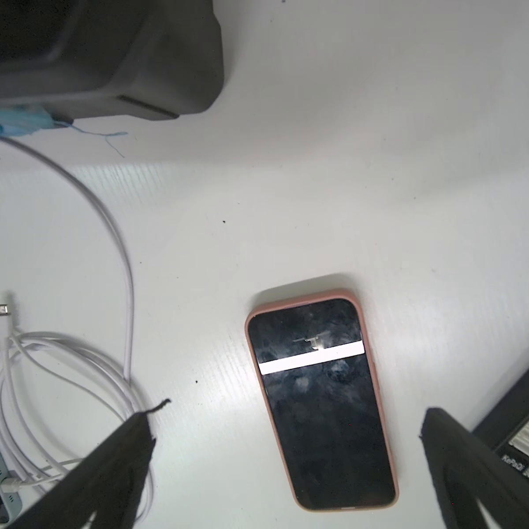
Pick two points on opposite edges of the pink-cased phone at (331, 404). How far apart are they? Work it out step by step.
Real span ≈ 7.5 cm
Edges: (269, 417), (380, 394)
Span in the image = √((380 - 269)² + (417 - 394)²) = 113 px
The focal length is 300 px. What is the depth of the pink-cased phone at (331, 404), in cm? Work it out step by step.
Distance = focal length · real span / span in the image = 300 · 7.5 / 113 = 19.9 cm
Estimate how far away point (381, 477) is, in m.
0.200
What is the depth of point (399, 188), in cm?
16.8
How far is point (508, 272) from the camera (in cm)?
17.0
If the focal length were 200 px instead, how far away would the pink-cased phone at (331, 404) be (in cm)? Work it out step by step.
Distance = focal length · real span / span in the image = 200 · 7.5 / 113 = 13.3 cm
